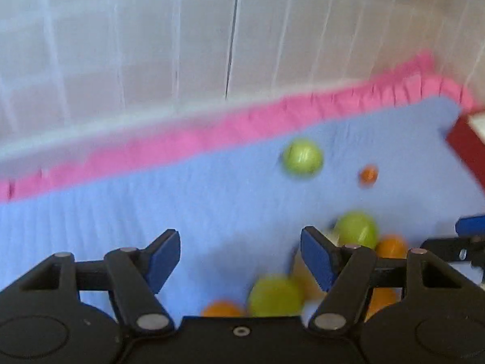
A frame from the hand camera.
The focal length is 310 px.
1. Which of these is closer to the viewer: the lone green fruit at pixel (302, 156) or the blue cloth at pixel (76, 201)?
Looks like the blue cloth.
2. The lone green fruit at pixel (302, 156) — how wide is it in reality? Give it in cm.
Maybe 4.8 centimeters.
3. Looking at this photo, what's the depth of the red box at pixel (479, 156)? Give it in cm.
Close to 39.0 centimeters.
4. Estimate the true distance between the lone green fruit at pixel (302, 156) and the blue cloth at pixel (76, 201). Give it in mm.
My estimate is 265 millimeters.
